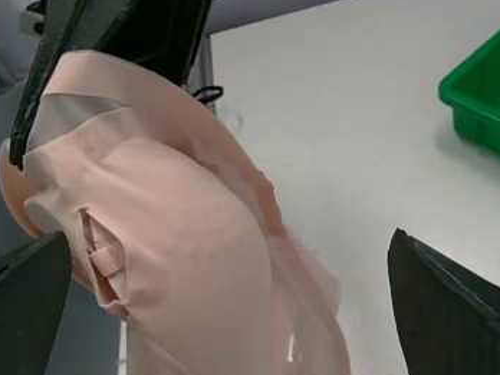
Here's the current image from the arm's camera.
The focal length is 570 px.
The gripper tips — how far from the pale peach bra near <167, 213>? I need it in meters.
Approximately 0.035 meters.
